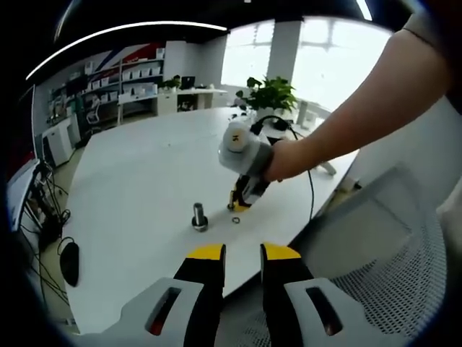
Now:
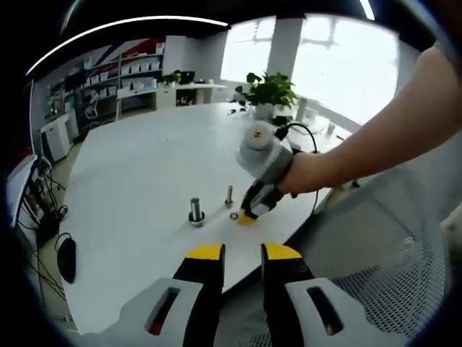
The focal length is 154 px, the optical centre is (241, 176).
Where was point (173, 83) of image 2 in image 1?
[174, 88]
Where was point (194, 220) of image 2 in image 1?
[197, 224]
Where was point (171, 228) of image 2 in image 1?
[174, 232]
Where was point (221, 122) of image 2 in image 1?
[222, 127]
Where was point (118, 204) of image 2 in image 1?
[121, 208]
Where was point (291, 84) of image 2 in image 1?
[291, 88]
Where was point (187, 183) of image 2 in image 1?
[189, 187]
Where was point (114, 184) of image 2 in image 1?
[116, 189]
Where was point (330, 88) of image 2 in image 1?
[330, 91]
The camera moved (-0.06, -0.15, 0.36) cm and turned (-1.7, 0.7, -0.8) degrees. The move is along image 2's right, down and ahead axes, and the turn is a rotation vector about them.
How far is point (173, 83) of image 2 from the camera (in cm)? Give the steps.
Same point in image 1: (174, 88)
Lens distortion: too large to triangulate
Estimated depth ≈ 268.1 cm
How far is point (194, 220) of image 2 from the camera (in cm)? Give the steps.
Same point in image 1: (197, 224)
Lens distortion: small
Corrected for the turn = (197, 224) rotated by (1.7, -0.7, 0.8) degrees = (195, 219)
Shift in x = 195 - 194 = 1 px, too small to triangulate
Estimated depth ≈ 29.8 cm
